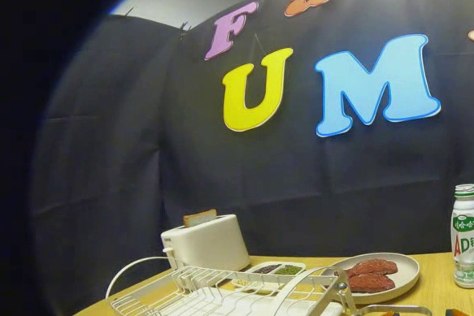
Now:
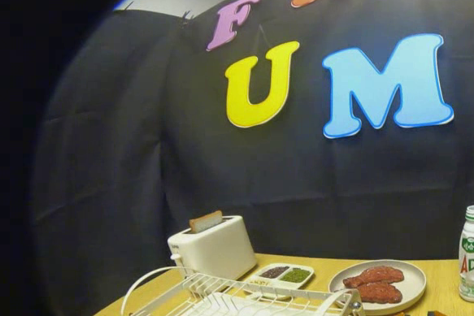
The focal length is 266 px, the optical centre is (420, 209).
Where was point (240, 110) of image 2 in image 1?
[236, 114]
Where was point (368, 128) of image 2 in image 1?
[359, 125]
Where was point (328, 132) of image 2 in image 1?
[321, 131]
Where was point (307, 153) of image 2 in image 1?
[301, 153]
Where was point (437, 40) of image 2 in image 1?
[422, 39]
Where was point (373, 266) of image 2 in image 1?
[366, 259]
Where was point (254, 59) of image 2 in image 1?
[249, 66]
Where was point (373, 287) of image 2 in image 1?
[365, 278]
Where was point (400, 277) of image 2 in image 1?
[394, 268]
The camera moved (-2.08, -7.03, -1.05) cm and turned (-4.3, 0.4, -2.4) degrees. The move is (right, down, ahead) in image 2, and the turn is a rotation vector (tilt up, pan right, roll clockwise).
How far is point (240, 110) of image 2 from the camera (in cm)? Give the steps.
In image 1: (236, 114)
Lens distortion: too large to triangulate
Depth ≈ 64.1 cm
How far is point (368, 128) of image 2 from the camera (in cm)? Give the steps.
In image 1: (359, 125)
Lens distortion: too large to triangulate
Depth ≈ 63.8 cm
